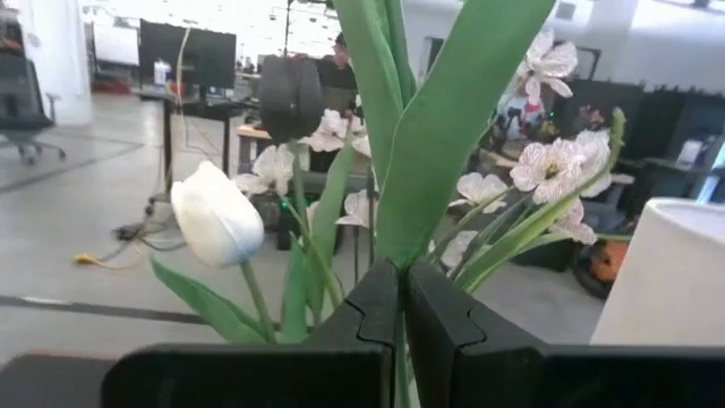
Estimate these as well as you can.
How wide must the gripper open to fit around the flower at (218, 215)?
About 44 mm.
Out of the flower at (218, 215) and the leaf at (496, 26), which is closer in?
The leaf.
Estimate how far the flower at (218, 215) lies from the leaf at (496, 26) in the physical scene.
About 126 mm.
